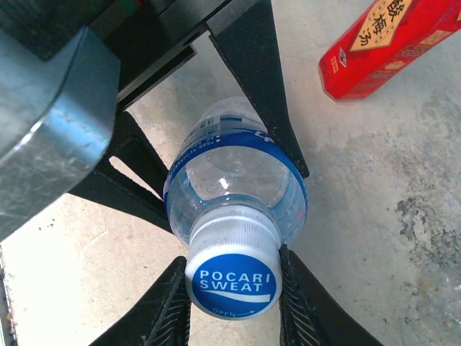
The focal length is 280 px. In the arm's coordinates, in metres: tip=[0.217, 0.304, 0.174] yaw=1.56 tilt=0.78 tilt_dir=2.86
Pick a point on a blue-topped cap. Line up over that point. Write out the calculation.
Blue-topped cap: pixel (231, 285)
Going straight down, the gripper lands at: (235, 267)
Gap right in the image ≈ -0.004 m
Gap up in the image ≈ -0.004 m
Image right, in the arm's axes = (cos(yaw), sin(yaw)) = (cos(1.56), sin(1.56)) = (0.011, 1.000)
Image up, in the arm's axes = (-sin(yaw), cos(yaw)) = (-1.000, 0.011)
Move = gap right × image right + gap up × image up = -0.004 × (0.011, 1.000) + (-0.004) × (-1.000, 0.011) = (0.004, -0.004) m
Goal = tip + move = (0.217, 0.304) + (0.004, -0.004) = (0.221, 0.300) m
Length of the move = √(0.004² + (-0.004)²) = 0.006 m
Lined up before the move (within 0.02 m)? 0.006 < 0.02, so yes
